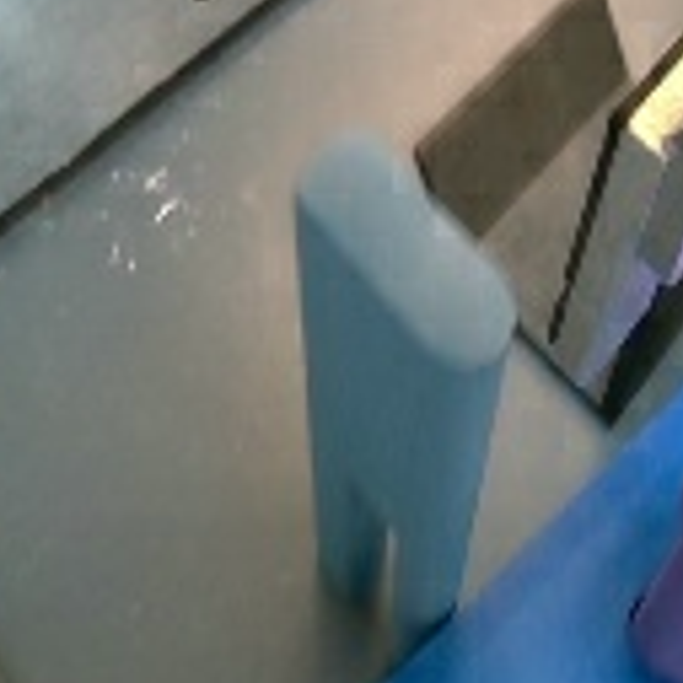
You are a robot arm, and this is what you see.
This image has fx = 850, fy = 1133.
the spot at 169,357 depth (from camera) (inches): 13.3
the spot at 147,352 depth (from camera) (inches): 13.4
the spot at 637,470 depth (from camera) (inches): 10.3
